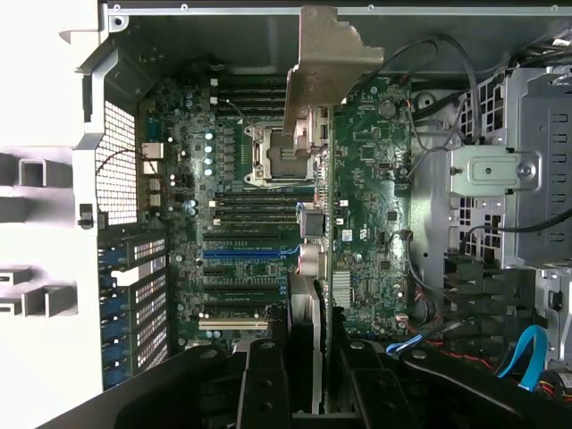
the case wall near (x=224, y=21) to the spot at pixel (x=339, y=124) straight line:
18 centimeters
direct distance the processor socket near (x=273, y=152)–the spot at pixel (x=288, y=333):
31 centimeters
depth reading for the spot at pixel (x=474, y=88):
33 centimeters
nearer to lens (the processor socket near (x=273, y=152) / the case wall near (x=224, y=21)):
The case wall
